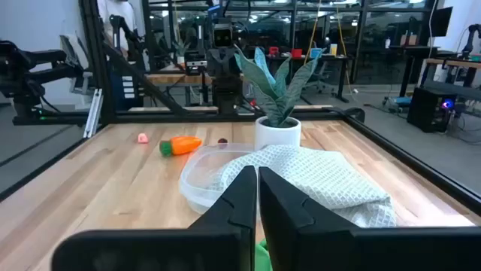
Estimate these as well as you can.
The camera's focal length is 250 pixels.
Question: Under 5 inches from my fingertips to the cloth located at 316,169? True or false?
Answer: False.

